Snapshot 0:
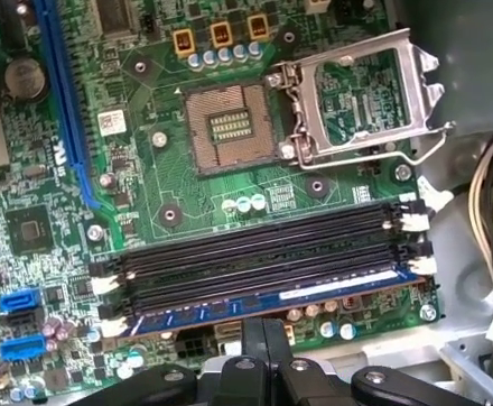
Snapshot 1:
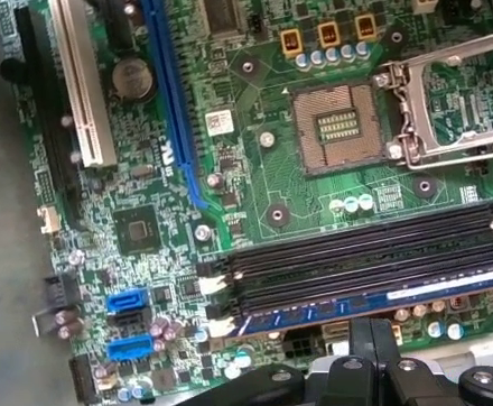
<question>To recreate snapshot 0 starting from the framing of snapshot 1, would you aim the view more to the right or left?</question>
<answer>right</answer>
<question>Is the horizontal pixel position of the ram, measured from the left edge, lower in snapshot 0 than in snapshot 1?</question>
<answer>yes</answer>
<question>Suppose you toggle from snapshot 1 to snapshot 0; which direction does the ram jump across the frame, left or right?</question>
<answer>left</answer>
